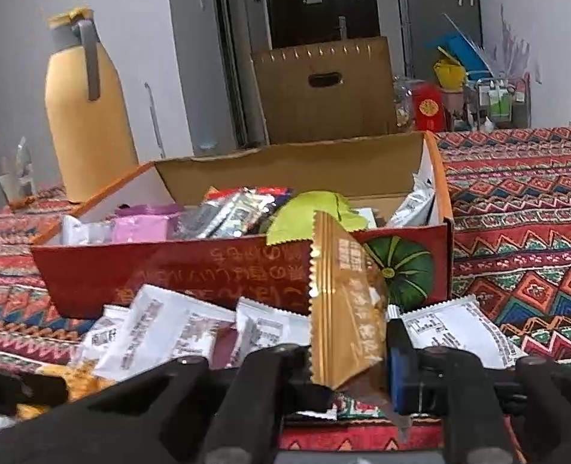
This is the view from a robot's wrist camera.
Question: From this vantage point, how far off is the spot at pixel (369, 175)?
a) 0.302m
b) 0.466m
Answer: b

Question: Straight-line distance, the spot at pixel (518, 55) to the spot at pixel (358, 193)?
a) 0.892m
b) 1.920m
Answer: b

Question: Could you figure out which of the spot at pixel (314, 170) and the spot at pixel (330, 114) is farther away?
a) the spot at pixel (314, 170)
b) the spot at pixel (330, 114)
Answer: b

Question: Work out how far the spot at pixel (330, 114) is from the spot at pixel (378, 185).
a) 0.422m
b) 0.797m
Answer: b

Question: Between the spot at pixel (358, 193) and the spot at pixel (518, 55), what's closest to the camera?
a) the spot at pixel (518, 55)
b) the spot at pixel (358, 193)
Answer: b

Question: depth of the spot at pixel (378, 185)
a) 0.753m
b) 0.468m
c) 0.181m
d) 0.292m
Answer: b

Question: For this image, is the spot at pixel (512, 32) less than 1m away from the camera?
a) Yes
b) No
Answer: b

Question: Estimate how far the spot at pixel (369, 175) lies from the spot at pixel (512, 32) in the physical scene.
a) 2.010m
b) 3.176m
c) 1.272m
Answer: a

